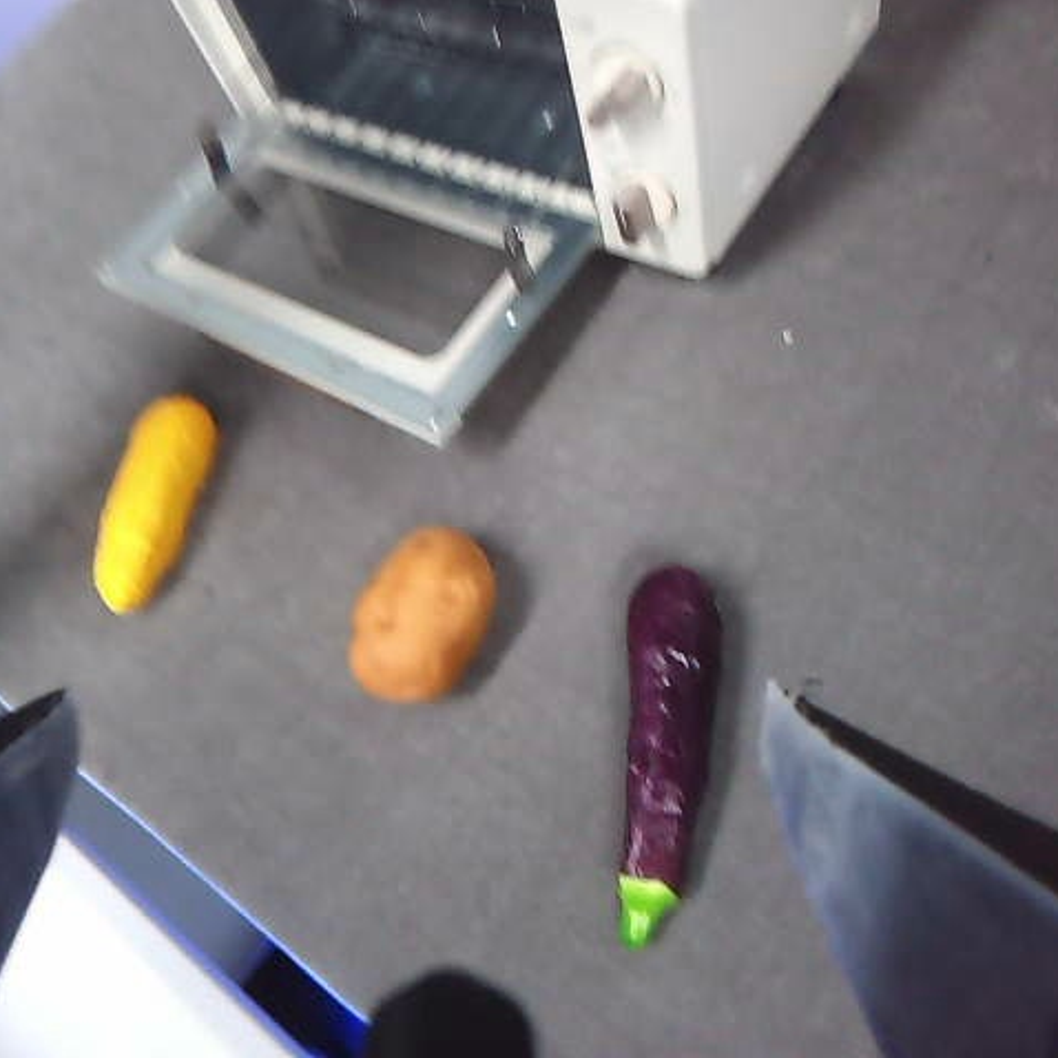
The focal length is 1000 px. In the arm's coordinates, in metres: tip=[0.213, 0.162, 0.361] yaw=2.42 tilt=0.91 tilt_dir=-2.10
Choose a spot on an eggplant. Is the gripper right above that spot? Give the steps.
Eggplant: at (671, 718)
Spot straight below the gripper: (612, 978)
Offset right in the picture ≈ 0.037 m
Offset up in the picture ≈ 0.099 m
Picture right, in the arm's axes = (cos(yaw), sin(yaw)) = (cos(2.42), sin(2.42)) = (-0.751, 0.661)
Picture up, in the arm's axes = (-sin(yaw), cos(yaw)) = (-0.661, -0.751)
Move = offset right × picture right + offset up × picture up = 0.037 × (-0.751, 0.661) + 0.099 × (-0.661, -0.751) = (-0.093, -0.050) m
New position = tip + move = (0.213, 0.162) + (-0.093, -0.050) = (0.120, 0.112) m
Length of the move = √((-0.093)² + (-0.050)²) = 0.106 m
Lined up (within 0.02 m)? 0.106 ≥ 0.02, so no
